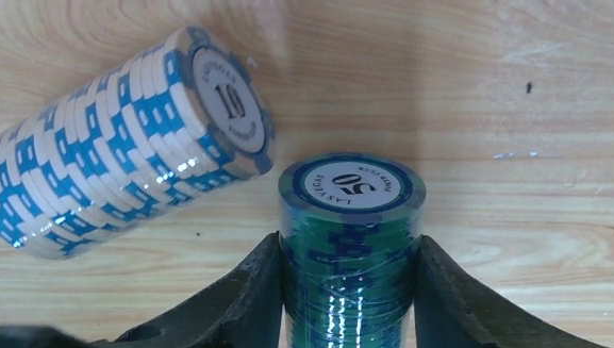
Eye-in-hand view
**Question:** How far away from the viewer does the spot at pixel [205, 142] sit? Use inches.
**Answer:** about 4.0 in

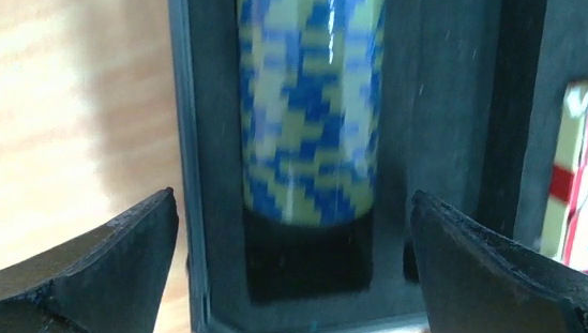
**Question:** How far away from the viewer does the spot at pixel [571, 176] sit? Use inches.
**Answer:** about 5.8 in

